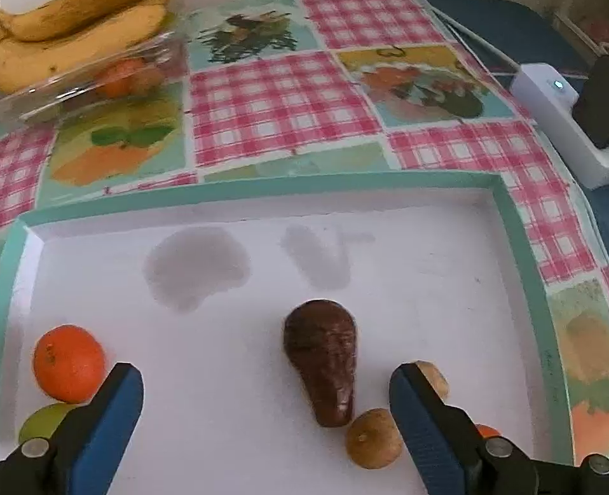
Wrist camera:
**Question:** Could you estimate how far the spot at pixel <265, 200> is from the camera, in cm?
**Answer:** 21.0 centimeters

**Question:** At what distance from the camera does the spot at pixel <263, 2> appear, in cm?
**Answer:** 35.6 centimeters

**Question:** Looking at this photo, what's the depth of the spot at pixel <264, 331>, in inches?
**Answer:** 7.5 inches

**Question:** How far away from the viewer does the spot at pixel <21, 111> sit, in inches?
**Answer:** 9.3 inches

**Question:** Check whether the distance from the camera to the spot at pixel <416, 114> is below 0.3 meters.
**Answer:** yes

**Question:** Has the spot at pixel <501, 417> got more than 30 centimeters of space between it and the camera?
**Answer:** no

